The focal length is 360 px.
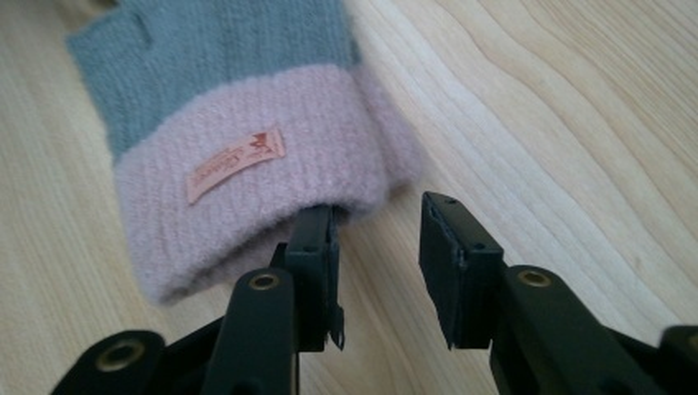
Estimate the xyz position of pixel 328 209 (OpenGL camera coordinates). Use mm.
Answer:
(-5, -3, -90)

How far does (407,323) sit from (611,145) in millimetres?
104

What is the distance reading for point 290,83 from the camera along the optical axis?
0.429 ft

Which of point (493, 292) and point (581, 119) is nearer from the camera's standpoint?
point (493, 292)

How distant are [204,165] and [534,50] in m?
0.14

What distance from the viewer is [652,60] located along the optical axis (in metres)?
0.14

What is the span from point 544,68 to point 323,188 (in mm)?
113

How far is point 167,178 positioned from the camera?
4.81 inches

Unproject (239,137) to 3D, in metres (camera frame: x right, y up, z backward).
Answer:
(-0.037, 0.020, -0.121)

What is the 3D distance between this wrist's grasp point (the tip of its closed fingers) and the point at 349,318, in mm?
42

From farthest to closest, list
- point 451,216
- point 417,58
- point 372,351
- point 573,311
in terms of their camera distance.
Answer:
point 417,58
point 372,351
point 451,216
point 573,311

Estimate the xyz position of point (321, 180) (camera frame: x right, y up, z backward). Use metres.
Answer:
(-0.007, 0.004, -0.091)

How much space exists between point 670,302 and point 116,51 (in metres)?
0.23

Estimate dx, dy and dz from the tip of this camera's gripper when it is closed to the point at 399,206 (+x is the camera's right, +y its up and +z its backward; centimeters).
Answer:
(1.1, 0.3, -2.5)

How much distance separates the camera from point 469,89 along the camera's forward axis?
14.4cm

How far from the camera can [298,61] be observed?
0.14 m

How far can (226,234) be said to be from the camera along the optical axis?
0.09 meters

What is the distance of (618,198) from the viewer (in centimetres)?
13.2

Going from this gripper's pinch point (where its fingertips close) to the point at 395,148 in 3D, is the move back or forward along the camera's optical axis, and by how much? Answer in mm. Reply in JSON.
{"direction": "forward", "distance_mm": 24}

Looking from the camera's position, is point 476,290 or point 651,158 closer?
point 476,290

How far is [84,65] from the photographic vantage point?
5.88 inches

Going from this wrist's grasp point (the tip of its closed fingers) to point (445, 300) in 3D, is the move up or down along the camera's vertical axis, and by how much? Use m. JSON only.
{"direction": "down", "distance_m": 0.017}

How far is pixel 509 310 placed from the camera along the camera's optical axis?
0.215 ft

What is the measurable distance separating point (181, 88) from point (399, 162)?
8.8cm

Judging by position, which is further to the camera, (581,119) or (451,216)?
(581,119)

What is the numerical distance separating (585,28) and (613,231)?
8.4 cm

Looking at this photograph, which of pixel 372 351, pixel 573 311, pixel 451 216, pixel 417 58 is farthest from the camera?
pixel 417 58
